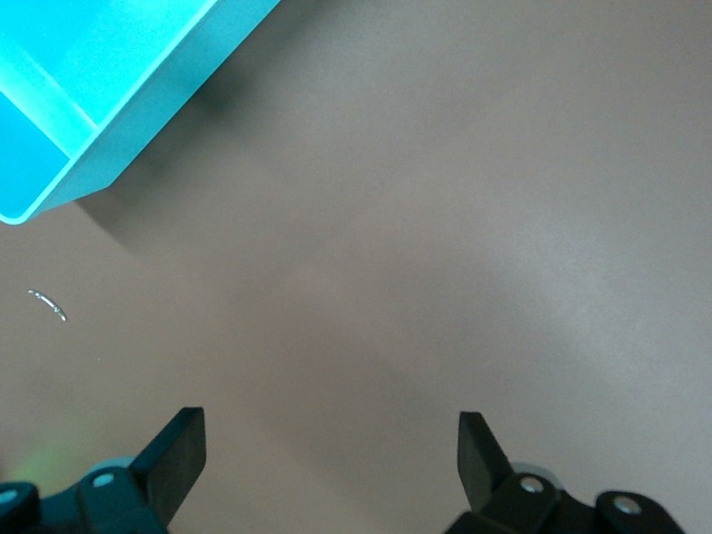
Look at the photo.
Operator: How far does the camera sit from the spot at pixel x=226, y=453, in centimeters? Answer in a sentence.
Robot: The camera is separated from the spot at pixel x=226, y=453 by 46.0 centimeters.
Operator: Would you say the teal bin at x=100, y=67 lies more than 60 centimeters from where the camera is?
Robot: Nope
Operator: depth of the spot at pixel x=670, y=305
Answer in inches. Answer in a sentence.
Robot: Measured from the camera, the spot at pixel x=670, y=305 is 15.1 inches away.
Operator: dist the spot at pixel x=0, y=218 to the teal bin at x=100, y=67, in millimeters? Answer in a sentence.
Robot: Between the spot at pixel x=0, y=218 and the teal bin at x=100, y=67, the distance is 146 millimeters.
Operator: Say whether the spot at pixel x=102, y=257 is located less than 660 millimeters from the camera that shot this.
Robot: Yep
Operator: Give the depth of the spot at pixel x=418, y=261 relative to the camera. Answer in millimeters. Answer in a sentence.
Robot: The camera is separated from the spot at pixel x=418, y=261 by 381 millimeters.
